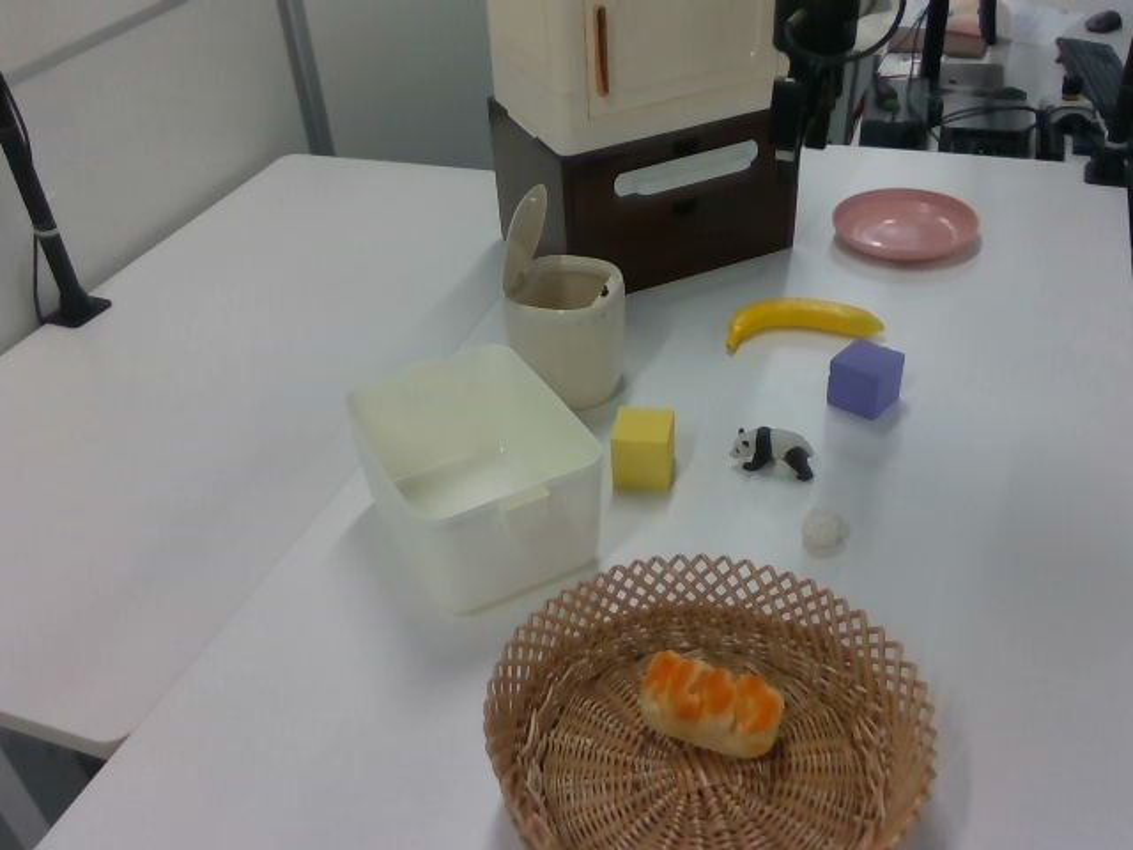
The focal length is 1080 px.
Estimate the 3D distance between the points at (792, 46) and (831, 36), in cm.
3.4
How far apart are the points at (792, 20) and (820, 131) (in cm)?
15.3
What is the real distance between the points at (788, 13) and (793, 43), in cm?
2.6
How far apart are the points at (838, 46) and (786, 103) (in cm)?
6.7
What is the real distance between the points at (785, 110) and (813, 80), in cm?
4.8
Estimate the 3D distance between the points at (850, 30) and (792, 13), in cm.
5.7
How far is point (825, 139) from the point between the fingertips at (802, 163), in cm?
4.5
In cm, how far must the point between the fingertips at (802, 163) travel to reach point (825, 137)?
4.6
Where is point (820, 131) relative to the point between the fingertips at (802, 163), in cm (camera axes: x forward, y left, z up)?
1.9, -2.2, 3.6
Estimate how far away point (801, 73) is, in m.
0.971
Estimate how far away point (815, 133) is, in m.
1.080
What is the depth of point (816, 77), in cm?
98.7
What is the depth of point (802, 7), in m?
0.954
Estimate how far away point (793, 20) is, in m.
0.948
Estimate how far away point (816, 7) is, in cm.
93.5
